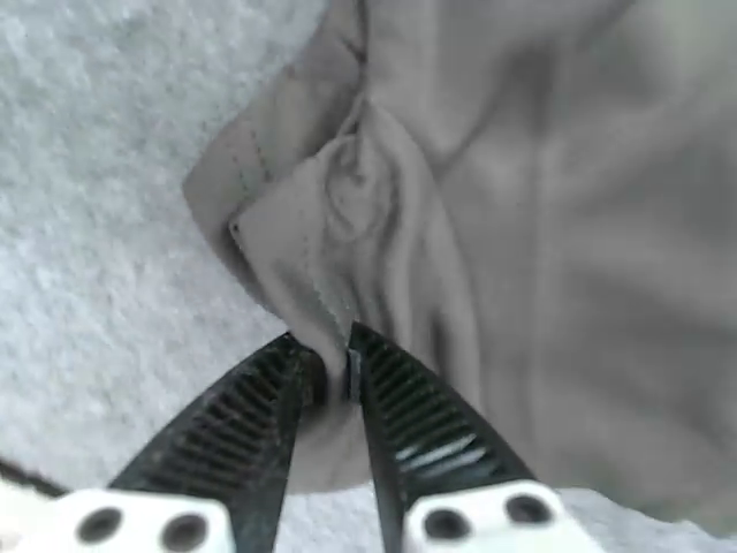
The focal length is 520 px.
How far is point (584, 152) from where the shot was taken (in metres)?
0.12

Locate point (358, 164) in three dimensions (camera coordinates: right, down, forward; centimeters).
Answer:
(-0.1, -2.5, 12.2)

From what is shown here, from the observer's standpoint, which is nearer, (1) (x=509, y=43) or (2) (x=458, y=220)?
(1) (x=509, y=43)

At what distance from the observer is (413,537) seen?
0.07 m

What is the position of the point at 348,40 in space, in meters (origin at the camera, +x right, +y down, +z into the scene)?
(-0.003, -0.049, 0.111)

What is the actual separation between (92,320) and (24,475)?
0.11 m

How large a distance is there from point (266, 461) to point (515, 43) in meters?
0.09

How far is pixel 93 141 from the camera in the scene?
0.435ft

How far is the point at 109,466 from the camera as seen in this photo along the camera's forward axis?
0.692 feet

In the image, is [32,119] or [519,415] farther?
[519,415]

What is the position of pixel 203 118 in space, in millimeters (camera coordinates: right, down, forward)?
(-38, -37, 125)

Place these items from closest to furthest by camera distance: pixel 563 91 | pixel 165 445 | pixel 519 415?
pixel 165 445, pixel 563 91, pixel 519 415

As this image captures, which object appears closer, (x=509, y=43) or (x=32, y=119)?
(x=509, y=43)

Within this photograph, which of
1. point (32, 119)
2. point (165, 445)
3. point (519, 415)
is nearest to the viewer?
point (165, 445)

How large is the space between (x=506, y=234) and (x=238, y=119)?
70 mm

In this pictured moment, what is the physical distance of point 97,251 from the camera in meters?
0.15

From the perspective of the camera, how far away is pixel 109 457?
20.8 centimetres

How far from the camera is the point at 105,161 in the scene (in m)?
0.14

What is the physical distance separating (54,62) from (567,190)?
0.403ft

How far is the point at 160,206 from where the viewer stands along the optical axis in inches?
5.55

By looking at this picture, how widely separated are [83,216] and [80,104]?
1.27 inches

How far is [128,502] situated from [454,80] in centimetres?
9.8

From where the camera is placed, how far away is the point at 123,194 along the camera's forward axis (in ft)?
0.46
